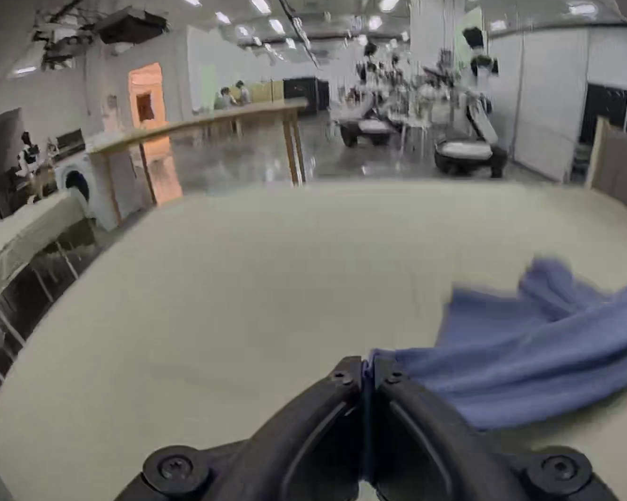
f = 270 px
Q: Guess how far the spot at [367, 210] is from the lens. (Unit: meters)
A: 0.75 metres.
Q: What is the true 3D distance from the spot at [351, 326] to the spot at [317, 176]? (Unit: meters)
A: 2.38 metres.
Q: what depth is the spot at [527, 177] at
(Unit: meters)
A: 2.17 metres.
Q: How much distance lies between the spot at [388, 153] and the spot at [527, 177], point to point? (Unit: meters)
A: 1.75 metres.
